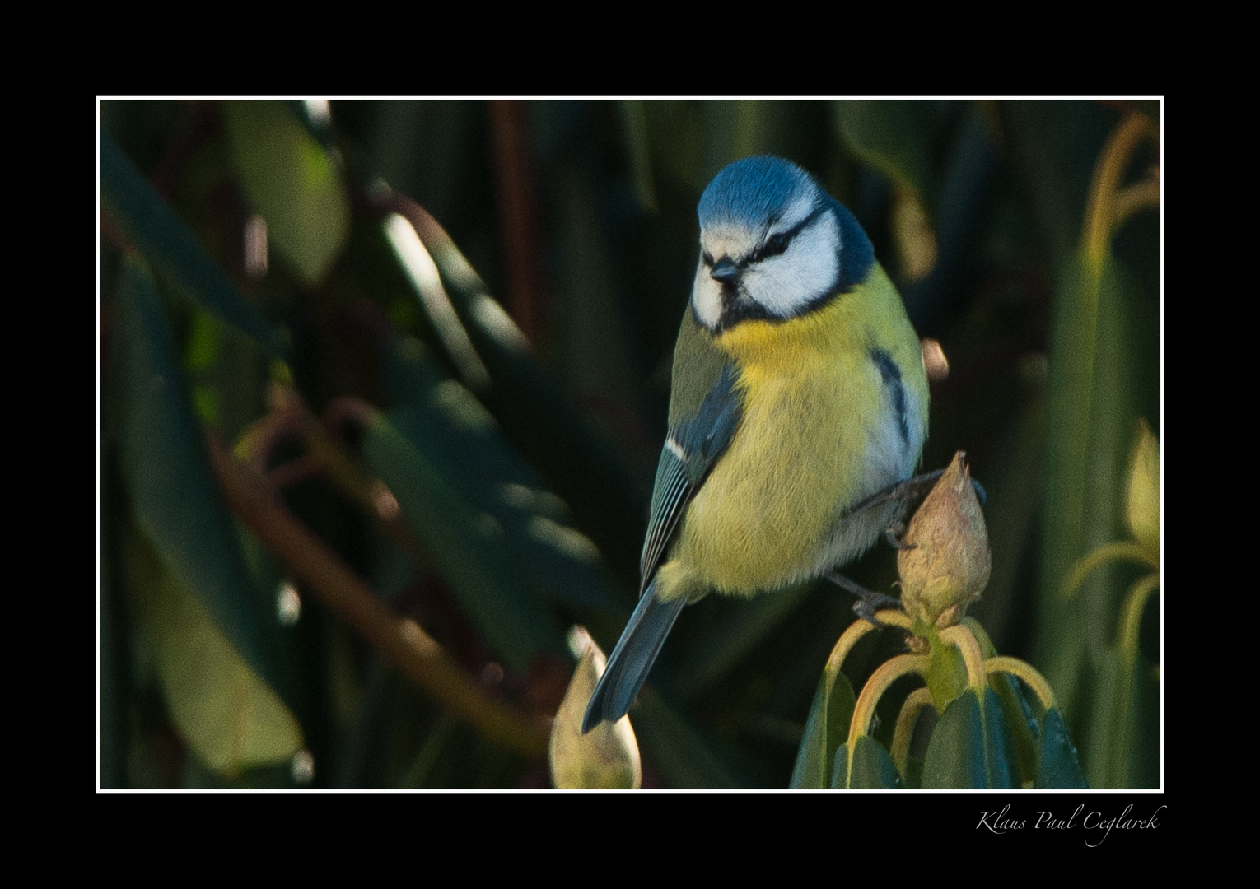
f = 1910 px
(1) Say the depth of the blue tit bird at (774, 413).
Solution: Close to 35.7 cm.
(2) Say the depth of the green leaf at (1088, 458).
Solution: Close to 38.4 cm.
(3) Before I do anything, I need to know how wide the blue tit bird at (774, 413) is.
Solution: Maybe 4.8 cm.
